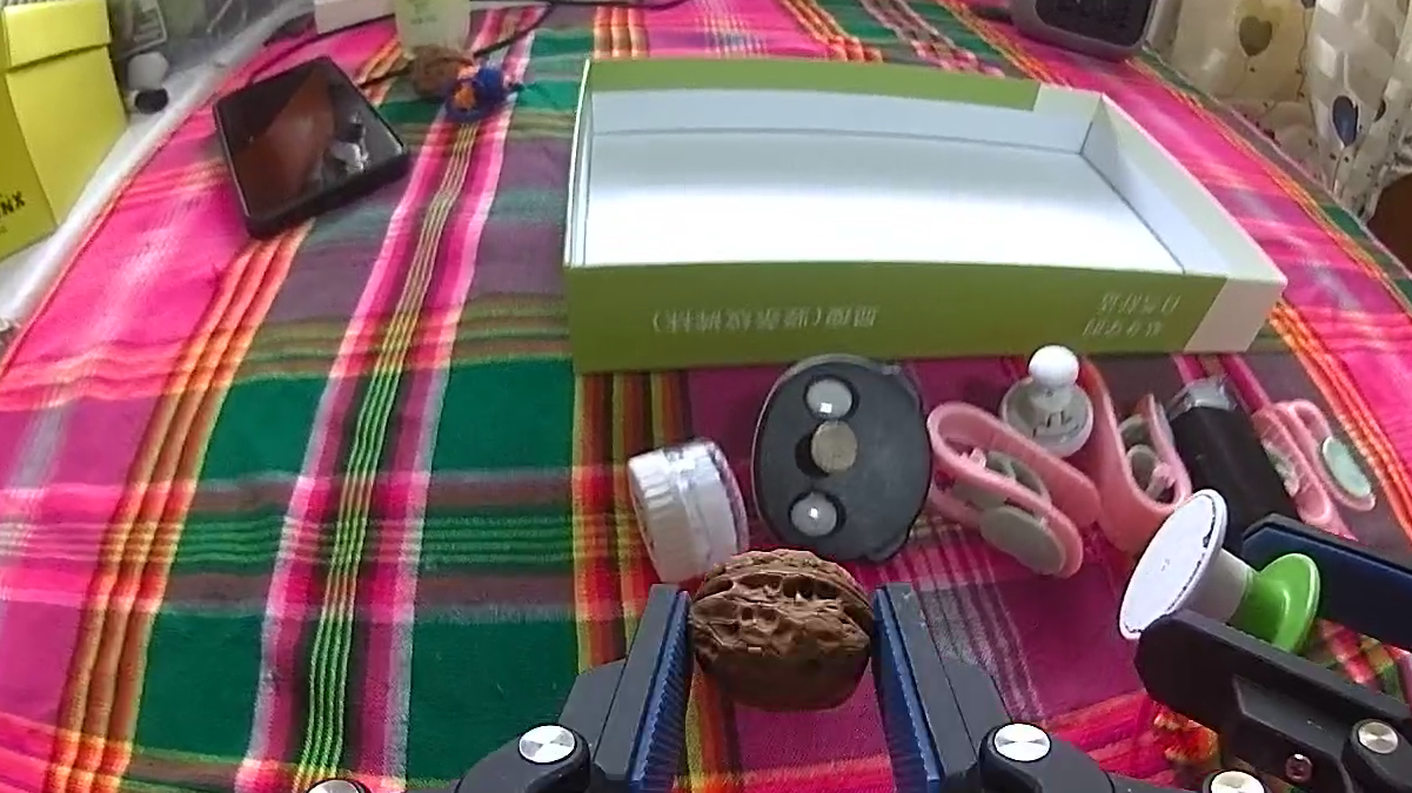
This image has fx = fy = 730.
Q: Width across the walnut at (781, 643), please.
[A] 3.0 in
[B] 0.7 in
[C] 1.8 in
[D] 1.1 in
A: D
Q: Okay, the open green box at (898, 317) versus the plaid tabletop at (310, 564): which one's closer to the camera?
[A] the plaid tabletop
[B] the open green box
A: A
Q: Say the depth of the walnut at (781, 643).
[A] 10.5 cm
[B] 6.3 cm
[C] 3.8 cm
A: A
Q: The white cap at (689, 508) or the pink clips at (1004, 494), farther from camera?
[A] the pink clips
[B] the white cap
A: A
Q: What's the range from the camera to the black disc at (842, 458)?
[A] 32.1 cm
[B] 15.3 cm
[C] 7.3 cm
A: B
